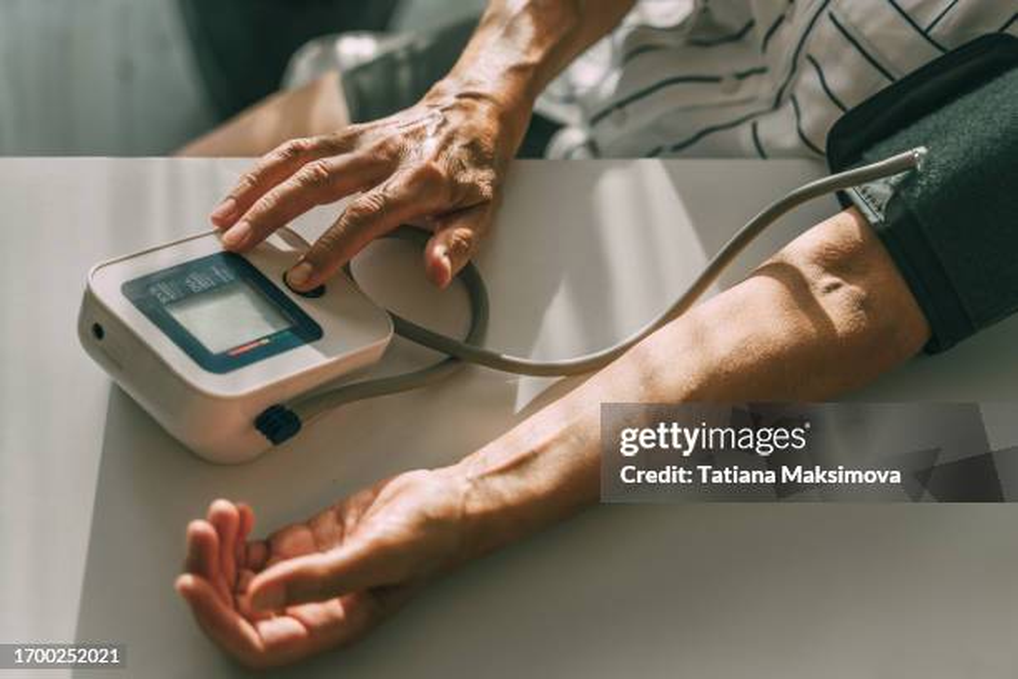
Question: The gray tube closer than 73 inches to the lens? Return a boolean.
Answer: True

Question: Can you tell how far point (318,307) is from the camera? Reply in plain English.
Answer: Approximately 34.7 inches.

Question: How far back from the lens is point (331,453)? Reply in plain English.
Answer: Approximately 34.8 inches.

